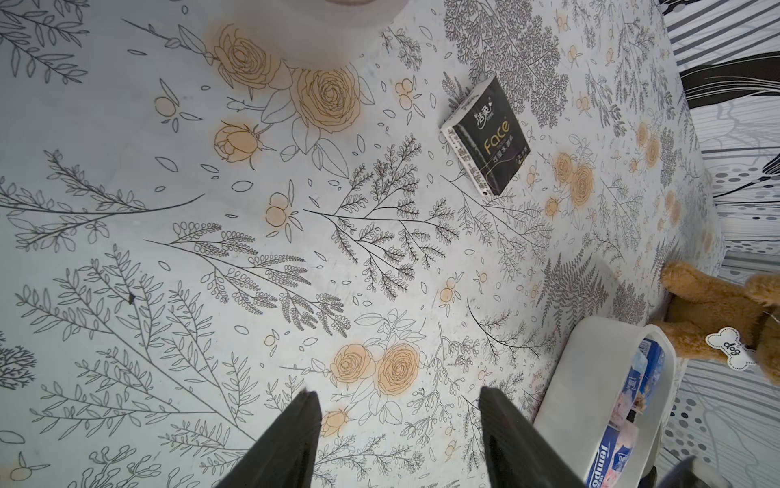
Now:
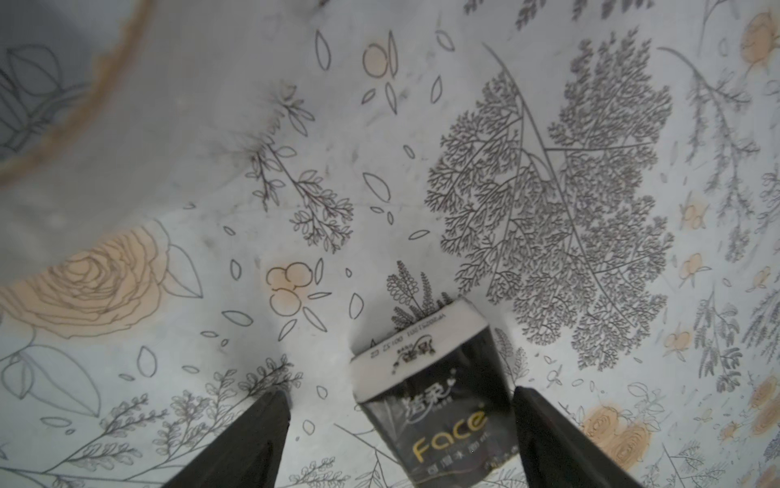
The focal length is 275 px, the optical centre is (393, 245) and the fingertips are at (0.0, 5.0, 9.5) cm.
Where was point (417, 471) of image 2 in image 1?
[489, 161]
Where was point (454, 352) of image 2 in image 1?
[486, 90]
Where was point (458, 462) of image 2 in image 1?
[504, 154]
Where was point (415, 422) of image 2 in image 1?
[482, 128]
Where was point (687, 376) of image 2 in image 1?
[596, 127]
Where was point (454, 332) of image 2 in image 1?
[482, 85]
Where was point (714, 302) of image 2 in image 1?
[592, 75]
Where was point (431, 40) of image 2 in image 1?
out of view
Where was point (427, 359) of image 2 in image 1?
[476, 98]
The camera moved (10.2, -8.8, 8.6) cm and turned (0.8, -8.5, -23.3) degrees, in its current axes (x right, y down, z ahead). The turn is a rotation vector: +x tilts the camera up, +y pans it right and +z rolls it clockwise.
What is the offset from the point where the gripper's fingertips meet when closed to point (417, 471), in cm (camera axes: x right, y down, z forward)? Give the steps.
Match in image 1: (489, 161)
Lens distortion: small, but non-square pixels can throw off triangulation
Depth by eye ≈ 9.3 cm
Right of the camera ≈ 0.8 cm
Down from the camera ≈ 7.2 cm
Offset = (right, down, depth) − fingertips = (0.8, 7.2, 9.3) − (0.0, 5.0, 9.5) = (0.8, 2.2, -0.2) cm
Between the fingers? no
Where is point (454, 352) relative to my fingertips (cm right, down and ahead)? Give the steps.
Match in image 1: (486, 90)
Lens distortion: small, but non-square pixels can throw off triangulation
Depth by eye ≈ 8.4 cm
Right of the camera ≈ 1.8 cm
Down from the camera ≈ 3.1 cm
Offset = (right, down, depth) − fingertips = (1.8, 3.1, 8.4) − (0.0, 5.0, 9.5) = (1.8, -1.9, -1.1) cm
Between the fingers? no
